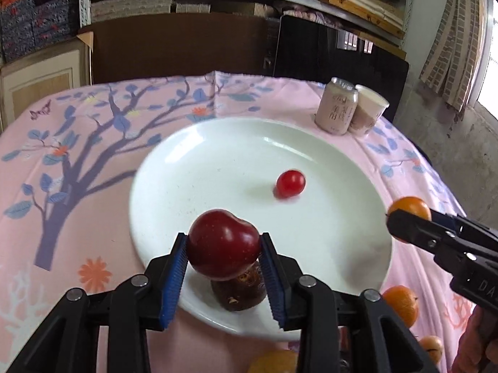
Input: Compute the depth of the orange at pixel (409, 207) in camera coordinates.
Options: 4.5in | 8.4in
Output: 4.5in
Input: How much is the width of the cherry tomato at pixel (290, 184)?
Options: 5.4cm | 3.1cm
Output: 3.1cm
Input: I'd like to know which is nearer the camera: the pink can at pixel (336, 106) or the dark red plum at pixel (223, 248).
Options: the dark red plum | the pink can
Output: the dark red plum
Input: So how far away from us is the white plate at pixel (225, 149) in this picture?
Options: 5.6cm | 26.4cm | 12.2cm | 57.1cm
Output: 26.4cm
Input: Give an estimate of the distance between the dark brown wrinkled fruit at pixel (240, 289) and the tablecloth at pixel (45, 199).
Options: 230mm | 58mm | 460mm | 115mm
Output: 230mm
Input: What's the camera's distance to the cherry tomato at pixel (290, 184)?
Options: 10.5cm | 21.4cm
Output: 21.4cm
